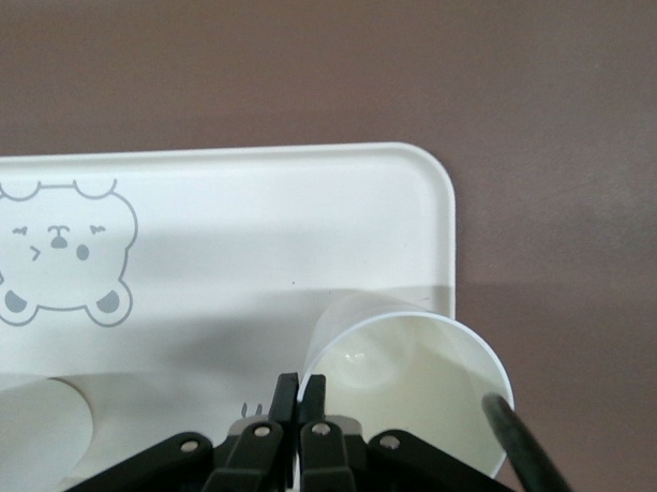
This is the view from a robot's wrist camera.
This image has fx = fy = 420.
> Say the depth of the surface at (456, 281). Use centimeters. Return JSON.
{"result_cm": 23}
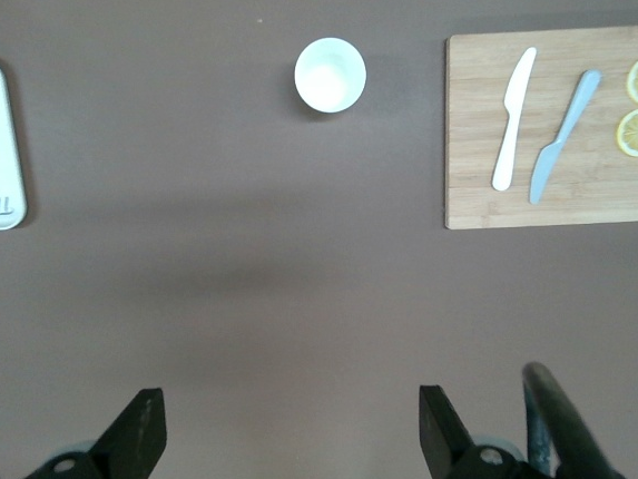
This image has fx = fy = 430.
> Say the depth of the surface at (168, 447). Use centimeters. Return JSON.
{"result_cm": 65}
